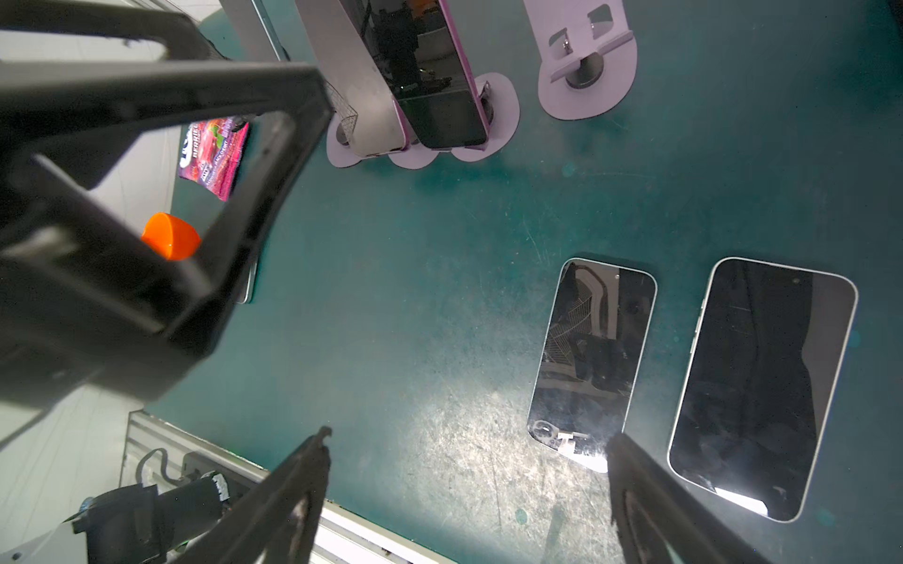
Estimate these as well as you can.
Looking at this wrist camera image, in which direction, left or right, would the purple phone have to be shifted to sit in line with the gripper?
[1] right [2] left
1
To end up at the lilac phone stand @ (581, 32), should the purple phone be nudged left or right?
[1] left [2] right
2
